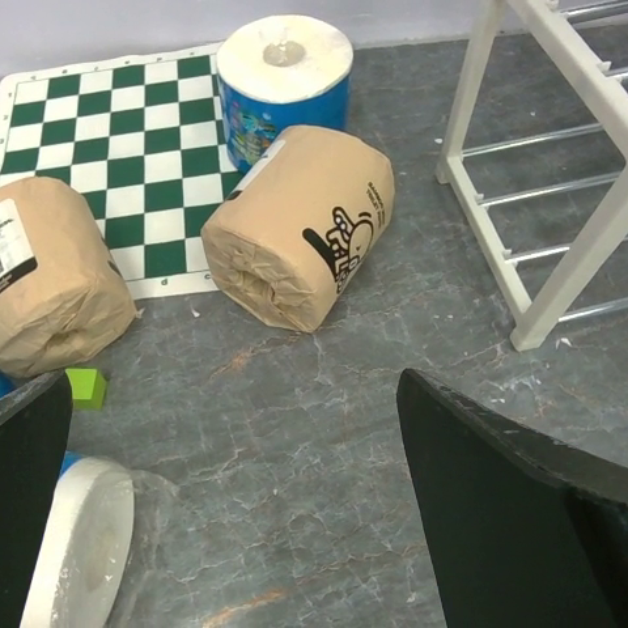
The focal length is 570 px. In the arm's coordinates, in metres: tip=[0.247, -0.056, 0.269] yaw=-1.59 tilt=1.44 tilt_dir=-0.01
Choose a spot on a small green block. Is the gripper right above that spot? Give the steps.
Small green block: pixel (88, 382)
Where the gripper would land: (280, 553)
Gap right in the image ≈ -0.135 m
Gap up in the image ≈ 0.117 m
Image right, in the arm's axes = (cos(yaw), sin(yaw)) = (cos(-1.59), sin(-1.59)) = (-0.019, -1.000)
Image up, in the arm's axes = (-sin(yaw), cos(yaw)) = (1.000, -0.019)
Move = gap right × image right + gap up × image up = -0.135 × (-0.019, -1.000) + 0.117 × (1.000, -0.019) = (0.120, 0.133) m
Goal = tip + move = (0.247, -0.056) + (0.120, 0.133) = (0.367, 0.077) m
Distance to move = √(0.120² + 0.133²) = 0.179 m
Lined up (within 0.02 m)? 0.179 ≥ 0.02, so no
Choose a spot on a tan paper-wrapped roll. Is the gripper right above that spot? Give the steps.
Tan paper-wrapped roll: pixel (292, 232)
Where the gripper would land: (280, 553)
Gap right in the image ≈ 0.021 m
Gap up in the image ≈ 0.182 m
Image right, in the arm's axes = (cos(yaw), sin(yaw)) = (cos(-1.59), sin(-1.59)) = (-0.019, -1.000)
Image up, in the arm's axes = (-sin(yaw), cos(yaw)) = (1.000, -0.019)
Move = gap right × image right + gap up × image up = 0.021 × (-0.019, -1.000) + 0.182 × (1.000, -0.019) = (0.182, -0.024) m
Goal = tip + move = (0.247, -0.056) + (0.182, -0.024) = (0.429, -0.080) m
Distance to move = √(0.182² + (-0.024)²) = 0.184 m
Lined up (within 0.02 m)? 0.184 ≥ 0.02, so no
